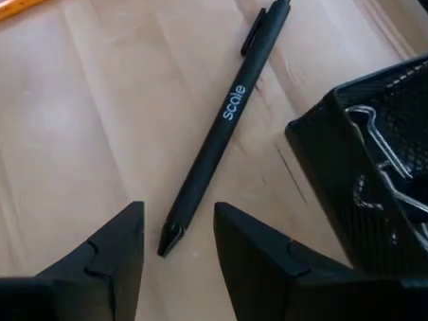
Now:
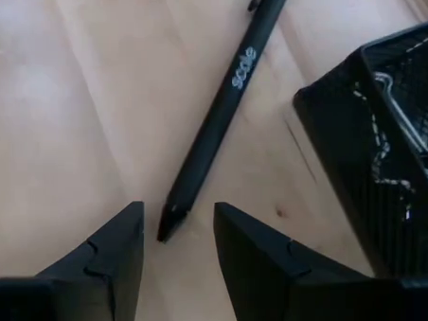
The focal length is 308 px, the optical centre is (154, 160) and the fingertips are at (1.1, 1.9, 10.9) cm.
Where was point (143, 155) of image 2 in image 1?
[147, 179]
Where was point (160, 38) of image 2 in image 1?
[164, 80]
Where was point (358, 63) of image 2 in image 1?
[335, 102]
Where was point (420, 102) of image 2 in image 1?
[404, 132]
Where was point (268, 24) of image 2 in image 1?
[258, 64]
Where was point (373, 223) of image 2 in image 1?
[359, 244]
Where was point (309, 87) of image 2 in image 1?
[298, 120]
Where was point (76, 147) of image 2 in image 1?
[90, 171]
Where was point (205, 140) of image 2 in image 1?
[201, 164]
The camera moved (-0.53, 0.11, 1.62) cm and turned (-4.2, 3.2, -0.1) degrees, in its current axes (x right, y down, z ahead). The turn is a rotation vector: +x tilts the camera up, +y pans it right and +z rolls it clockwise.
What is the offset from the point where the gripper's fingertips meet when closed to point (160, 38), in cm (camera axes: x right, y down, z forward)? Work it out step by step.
In image 1: (164, 80)
Lens distortion: small
With the camera's turn undone = (164, 80) rotated by (4.2, -3.2, 0.1) degrees = (147, 55)
Disparity in y = 55 - 38 = 17 px
Pixels from centre = 55 - 160 = -105 px
Depth = (focal length * move down - pixels from centre * move ahead) / disparity = (308 * 0.11 - (-105) * 1.62) / 17 = (33.88 - (-170.1)) / 17 = 203.98 / 17 = 12.0 cm
Right of the camera = (x - centre x) * depth / focal length = (160 - 154) * 12.0 / 308 = 0.2 cm
Down from the camera = (y - centre y) * depth / focal length = (38 - 160) * 12.0 / 308 = -4.8 cm
Offset = (right, down, depth) - fingertips = (0.2, -4.8, 12.0) - (1.1, 1.9, 10.9) = (-0.9, -6.7, 1.1) cm
Between the fingers? no
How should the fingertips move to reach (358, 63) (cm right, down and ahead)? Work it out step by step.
In image 1: (335, 102)
Lens distortion: small
With the camera's turn undone = (335, 102) rotated by (4.2, -3.2, 0.1) degrees = (315, 81)
Disparity in x = 315 - 358 = -43 px
Pixels from centre = 315 - 154 = 161 px
Depth = (focal length * move right - pixels from centre * move ahead) / disparity = (308 * (-0.53) - 161 * 1.62) / (-43) = (-163.24 - 260.82) / (-43) = -424.06 / (-43) = 9.9 cm
Right of the camera = (x - centre x) * depth / focal length = (358 - 154) * 9.9 / 308 = 6.6 cm
Down from the camera = (y - centre y) * depth / focal length = (63 - 160) * 9.9 / 308 = -3.1 cm
Offset = (right, down, depth) - fingertips = (6.6, -3.1, 9.9) - (1.1, 1.9, 10.9) = (5.5, -5.0, -1.0) cm
Between the fingers? no
